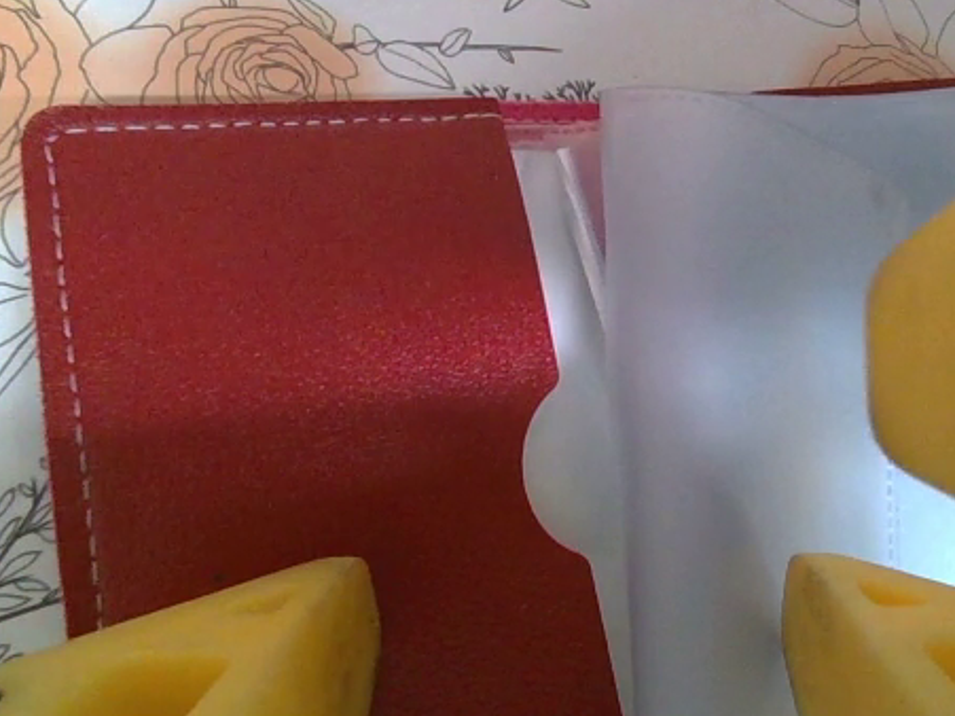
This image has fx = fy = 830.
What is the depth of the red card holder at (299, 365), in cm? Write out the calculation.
Real size ≈ 5.3 cm
Edges: (54, 483), (523, 432)
Apparent size = sqrt((523 - 54)^2 + (483 - 432)^2) = 472 px
Distance from the camera = focal length * real size / apparent size = 830 * 5.3 / 472 = 9.3 cm
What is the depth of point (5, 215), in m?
0.100
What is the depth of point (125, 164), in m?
0.099
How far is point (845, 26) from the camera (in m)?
0.148
